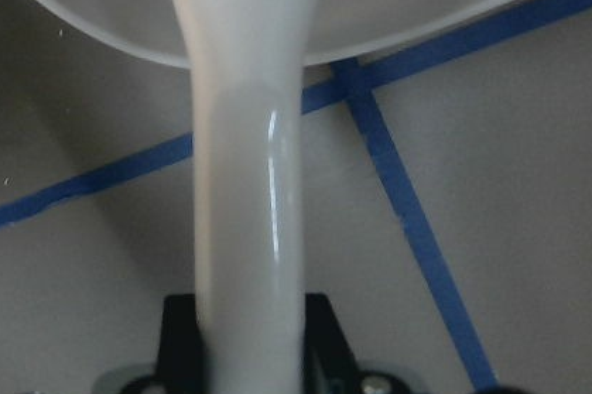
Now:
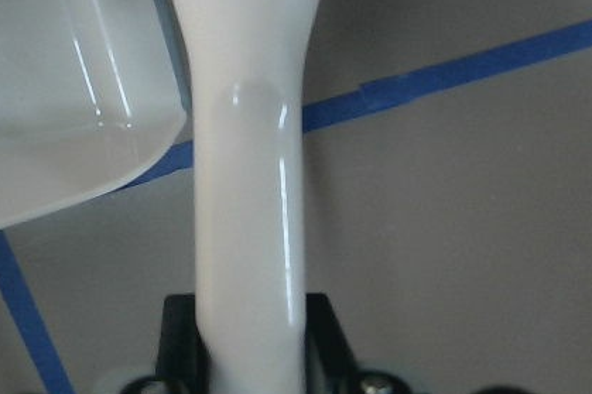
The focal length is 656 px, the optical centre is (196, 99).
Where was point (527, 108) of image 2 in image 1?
out of view
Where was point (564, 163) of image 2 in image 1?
out of view
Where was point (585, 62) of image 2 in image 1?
out of view
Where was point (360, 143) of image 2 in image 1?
out of view
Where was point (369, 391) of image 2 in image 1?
on the gripper
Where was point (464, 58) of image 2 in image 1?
out of view
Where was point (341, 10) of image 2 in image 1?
out of view
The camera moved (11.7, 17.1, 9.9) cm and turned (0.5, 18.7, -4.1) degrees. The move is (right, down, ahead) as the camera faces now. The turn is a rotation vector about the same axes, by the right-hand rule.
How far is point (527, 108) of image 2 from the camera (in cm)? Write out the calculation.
Same point in image 1: out of view, so can't triangulate
Estimated depth ~ 22.5 cm
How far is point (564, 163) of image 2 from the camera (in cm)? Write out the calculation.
Same point in image 1: out of view, so can't triangulate
Estimated depth ~ 23.4 cm
